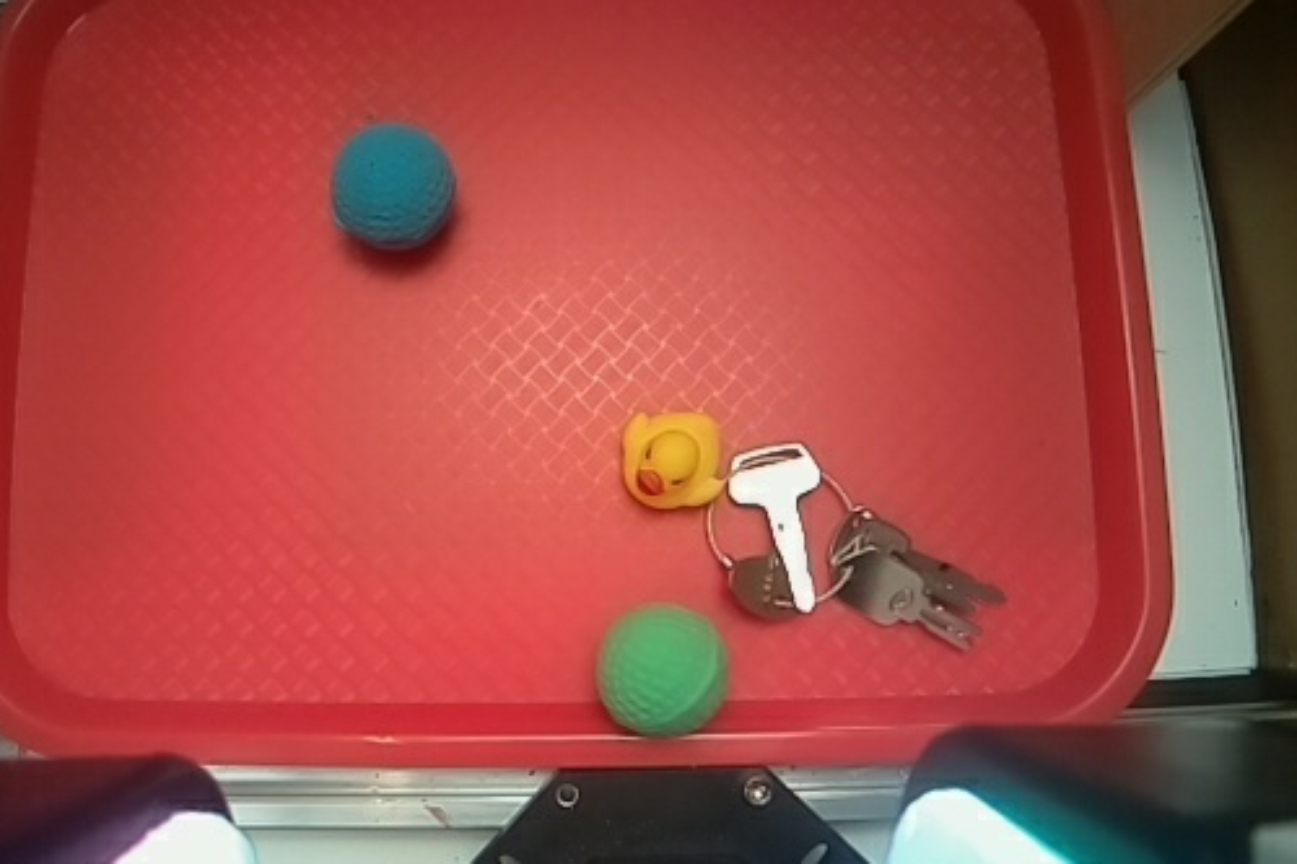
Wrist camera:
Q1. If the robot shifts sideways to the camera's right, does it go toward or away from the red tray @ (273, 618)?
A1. away from

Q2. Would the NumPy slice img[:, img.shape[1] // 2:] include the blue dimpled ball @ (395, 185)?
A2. no

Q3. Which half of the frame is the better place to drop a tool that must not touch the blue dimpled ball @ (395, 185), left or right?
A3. right

